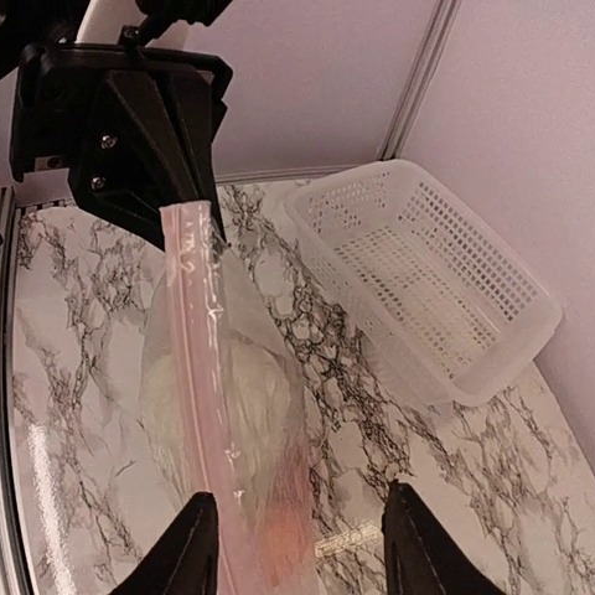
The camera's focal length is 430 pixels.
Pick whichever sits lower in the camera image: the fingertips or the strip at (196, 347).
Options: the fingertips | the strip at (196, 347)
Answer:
the fingertips
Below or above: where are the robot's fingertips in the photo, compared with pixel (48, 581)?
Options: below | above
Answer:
above
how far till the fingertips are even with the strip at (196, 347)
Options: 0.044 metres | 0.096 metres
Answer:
0.044 metres
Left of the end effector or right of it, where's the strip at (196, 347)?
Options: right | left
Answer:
left
